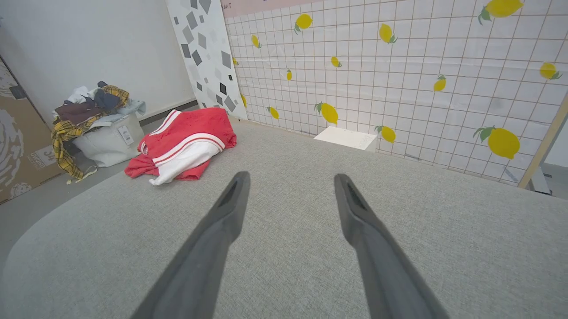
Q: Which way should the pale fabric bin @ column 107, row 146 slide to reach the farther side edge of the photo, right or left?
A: right
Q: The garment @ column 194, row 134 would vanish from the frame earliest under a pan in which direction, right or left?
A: right
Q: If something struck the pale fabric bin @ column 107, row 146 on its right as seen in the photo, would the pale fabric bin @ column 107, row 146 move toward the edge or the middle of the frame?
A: the edge
